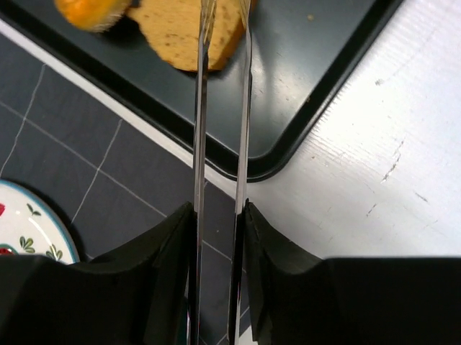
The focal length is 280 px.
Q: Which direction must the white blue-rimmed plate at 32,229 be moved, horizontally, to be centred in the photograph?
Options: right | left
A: right
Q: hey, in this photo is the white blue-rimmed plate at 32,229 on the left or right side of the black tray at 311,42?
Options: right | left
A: left
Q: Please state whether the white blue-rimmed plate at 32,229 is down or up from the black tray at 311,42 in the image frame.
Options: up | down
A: down
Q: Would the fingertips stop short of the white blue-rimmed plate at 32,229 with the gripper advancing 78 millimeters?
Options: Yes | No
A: No
